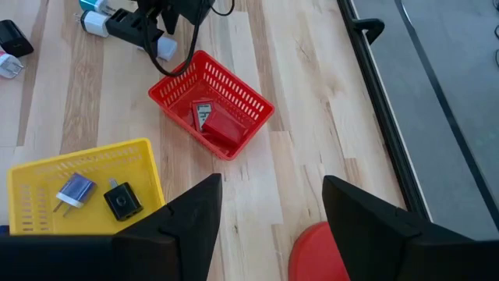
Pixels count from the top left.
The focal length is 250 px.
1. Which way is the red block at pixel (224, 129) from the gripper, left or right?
left
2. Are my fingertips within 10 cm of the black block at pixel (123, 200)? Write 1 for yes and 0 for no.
0
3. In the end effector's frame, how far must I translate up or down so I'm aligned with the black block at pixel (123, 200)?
0.127 m down
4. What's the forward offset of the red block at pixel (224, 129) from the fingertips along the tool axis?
0.273 m
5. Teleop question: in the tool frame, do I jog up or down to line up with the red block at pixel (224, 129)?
down
